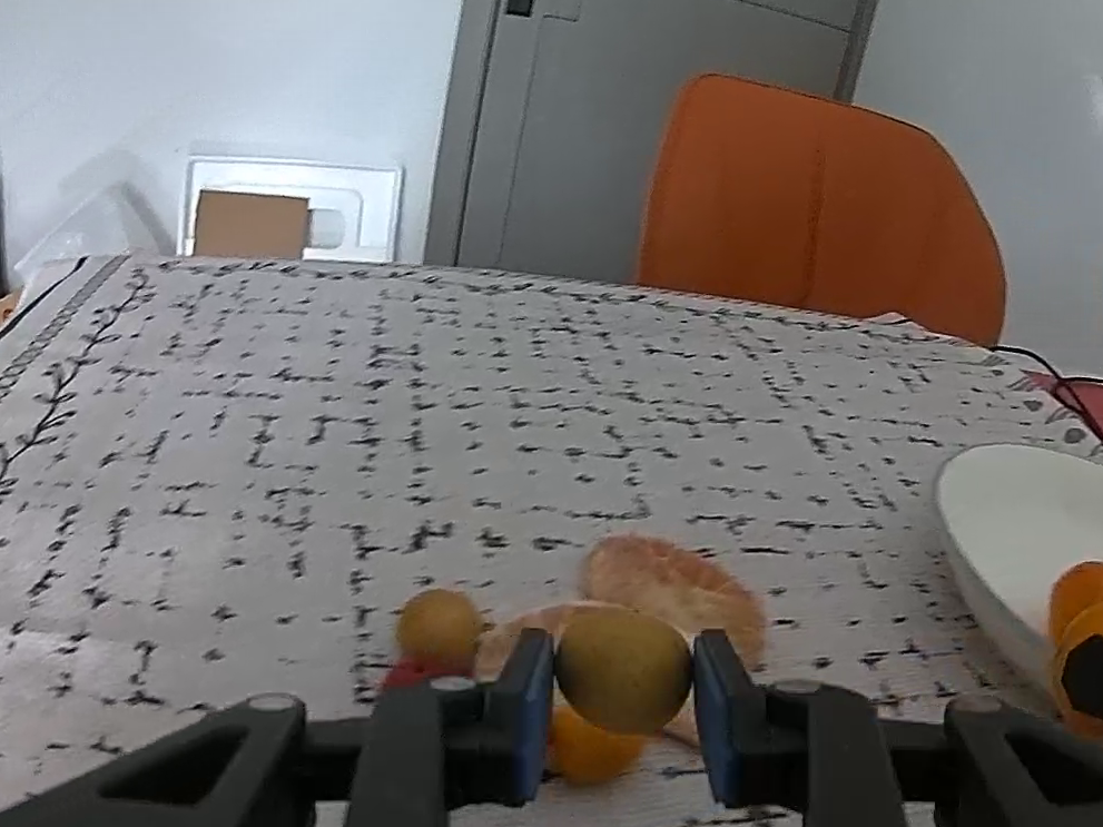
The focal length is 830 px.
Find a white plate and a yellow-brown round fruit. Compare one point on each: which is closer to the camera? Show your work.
White plate: at (1023, 515), depth ≈ 36.8 cm
Yellow-brown round fruit: at (621, 661), depth ≈ 13.9 cm
Comparison: 13.9 < 36.8
Closer to the camera: yellow-brown round fruit
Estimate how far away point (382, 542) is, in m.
0.280
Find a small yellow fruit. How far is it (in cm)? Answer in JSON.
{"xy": [590, 757], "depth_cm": 21.1}
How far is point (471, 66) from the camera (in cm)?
153.2
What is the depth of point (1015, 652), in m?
0.268
